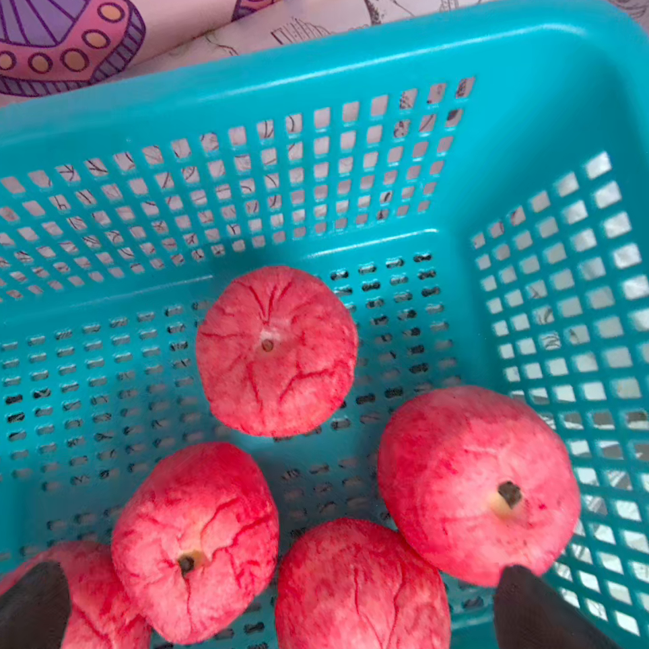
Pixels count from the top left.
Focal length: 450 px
Question: The bare red apple at (361, 615) is to the right of the end effector, true?
Answer: Yes.

